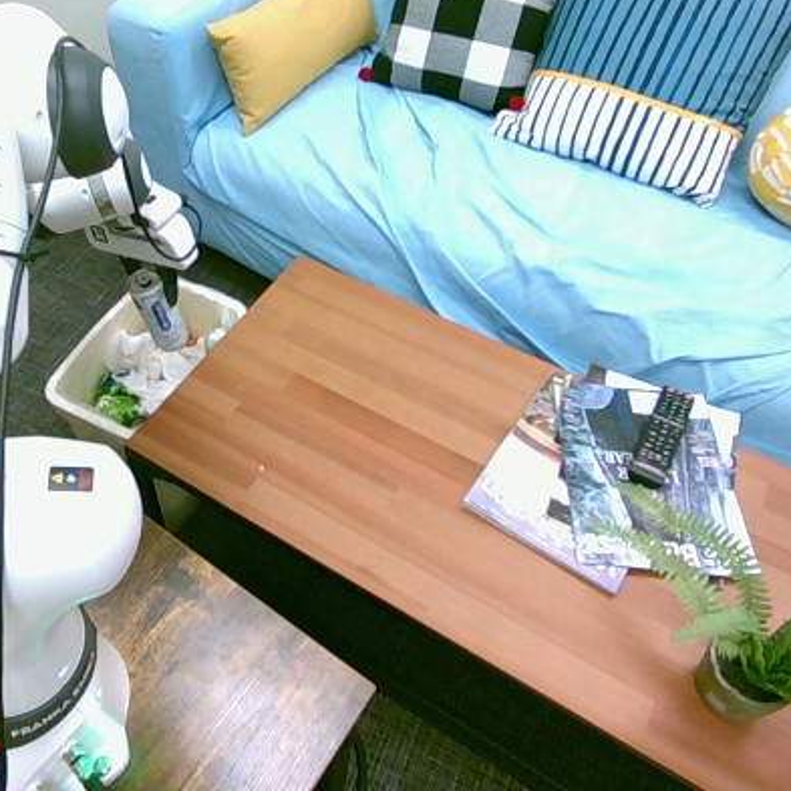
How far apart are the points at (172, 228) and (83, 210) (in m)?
0.156
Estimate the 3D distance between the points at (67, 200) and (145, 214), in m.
0.139
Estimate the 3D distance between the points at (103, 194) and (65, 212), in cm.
5.3
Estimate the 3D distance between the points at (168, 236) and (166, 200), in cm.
5.2
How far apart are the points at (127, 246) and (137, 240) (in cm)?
3.3
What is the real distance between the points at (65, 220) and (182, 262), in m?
0.201
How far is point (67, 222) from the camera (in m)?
1.020
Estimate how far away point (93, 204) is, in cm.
101.4
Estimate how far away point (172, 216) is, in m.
1.147
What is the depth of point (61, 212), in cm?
100.7
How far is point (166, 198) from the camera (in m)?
1.139
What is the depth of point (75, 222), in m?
1.024
